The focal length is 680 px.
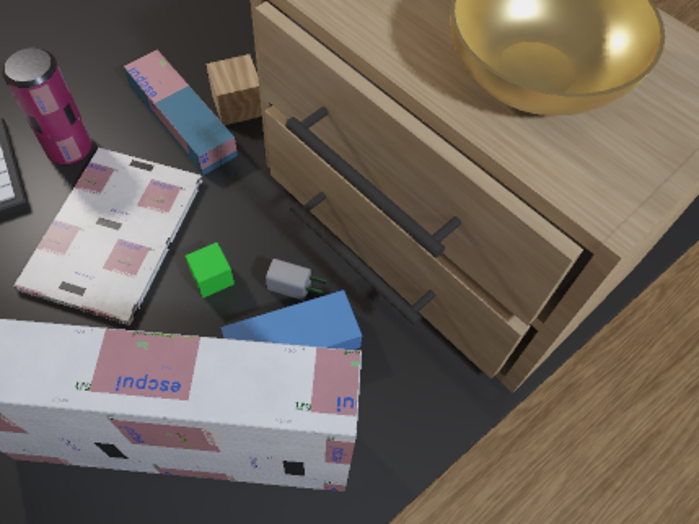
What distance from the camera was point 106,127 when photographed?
787mm

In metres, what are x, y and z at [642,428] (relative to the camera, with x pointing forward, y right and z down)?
(1.441, 0.605, 0.345)

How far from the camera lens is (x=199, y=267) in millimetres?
665

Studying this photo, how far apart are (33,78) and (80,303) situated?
0.225 meters

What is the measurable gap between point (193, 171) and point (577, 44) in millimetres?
436

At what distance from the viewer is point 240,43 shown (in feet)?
2.829

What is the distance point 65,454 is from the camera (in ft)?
1.852

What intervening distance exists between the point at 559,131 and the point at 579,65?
0.061 m

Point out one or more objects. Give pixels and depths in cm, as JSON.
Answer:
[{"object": "cube", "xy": [235, 88], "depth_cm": 75.6}, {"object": "bowl", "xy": [554, 31], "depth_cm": 50.7}, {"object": "box", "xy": [145, 399], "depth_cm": 44.0}, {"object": "book", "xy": [109, 236], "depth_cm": 70.4}]

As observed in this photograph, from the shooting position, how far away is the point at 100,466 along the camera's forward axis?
59.5cm

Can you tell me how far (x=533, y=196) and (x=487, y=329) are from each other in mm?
171

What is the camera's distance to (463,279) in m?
0.572

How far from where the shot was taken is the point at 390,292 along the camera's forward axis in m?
0.616

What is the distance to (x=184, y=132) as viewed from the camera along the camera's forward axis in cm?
74.4

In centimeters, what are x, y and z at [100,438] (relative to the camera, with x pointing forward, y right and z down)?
(50.1, -18.6, 13.2)
